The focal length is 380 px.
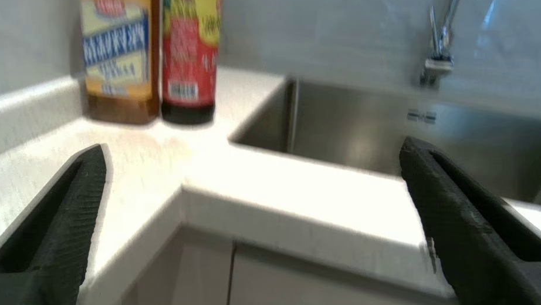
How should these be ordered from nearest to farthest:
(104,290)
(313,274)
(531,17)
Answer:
(104,290), (313,274), (531,17)

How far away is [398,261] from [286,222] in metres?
0.093

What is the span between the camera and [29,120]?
1.171 feet

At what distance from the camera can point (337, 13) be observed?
2.619 ft

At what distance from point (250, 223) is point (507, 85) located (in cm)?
69.7

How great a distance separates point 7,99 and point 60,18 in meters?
0.102

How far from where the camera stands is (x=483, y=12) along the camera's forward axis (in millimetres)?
767

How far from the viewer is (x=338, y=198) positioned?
13.26 inches

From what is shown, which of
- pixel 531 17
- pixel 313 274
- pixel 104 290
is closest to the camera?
pixel 104 290

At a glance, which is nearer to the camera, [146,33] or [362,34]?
[146,33]

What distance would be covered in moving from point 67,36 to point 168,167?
189mm

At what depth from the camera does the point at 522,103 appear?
0.797 m

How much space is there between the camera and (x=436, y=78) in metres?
0.825

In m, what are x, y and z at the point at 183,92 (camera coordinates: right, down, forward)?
(-0.101, -0.069, 0.435)

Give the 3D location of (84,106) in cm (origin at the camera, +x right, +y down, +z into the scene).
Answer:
(-22.0, -5.4, 43.1)

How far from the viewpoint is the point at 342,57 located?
0.829 metres

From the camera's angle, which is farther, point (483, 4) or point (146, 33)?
point (483, 4)

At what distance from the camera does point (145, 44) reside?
397 millimetres

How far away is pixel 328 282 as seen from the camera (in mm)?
348

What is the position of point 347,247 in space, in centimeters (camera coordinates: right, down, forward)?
(6.1, 7.6, 31.3)

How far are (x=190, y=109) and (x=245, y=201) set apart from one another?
17.2cm

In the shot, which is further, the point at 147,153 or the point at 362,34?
the point at 362,34

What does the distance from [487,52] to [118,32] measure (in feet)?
2.320
